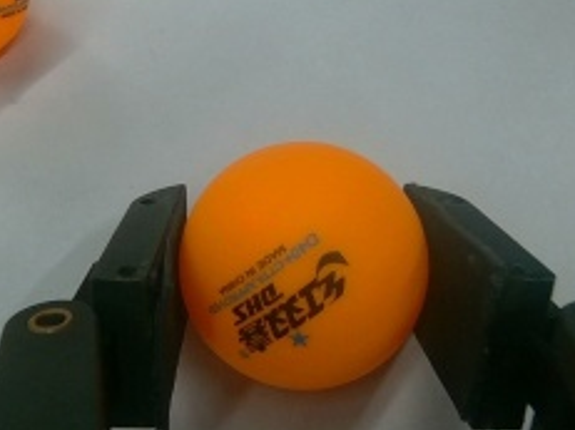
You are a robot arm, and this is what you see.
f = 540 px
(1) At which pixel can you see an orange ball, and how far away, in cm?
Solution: (304,264), 6 centimeters
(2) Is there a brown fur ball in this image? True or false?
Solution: false
